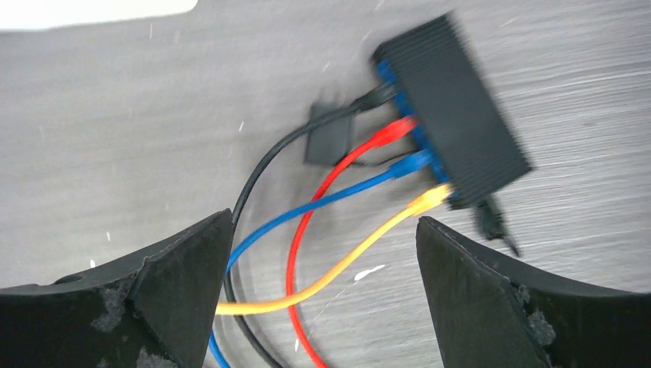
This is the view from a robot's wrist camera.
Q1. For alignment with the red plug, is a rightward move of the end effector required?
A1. Yes

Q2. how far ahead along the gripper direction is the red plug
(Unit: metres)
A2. 0.112 m

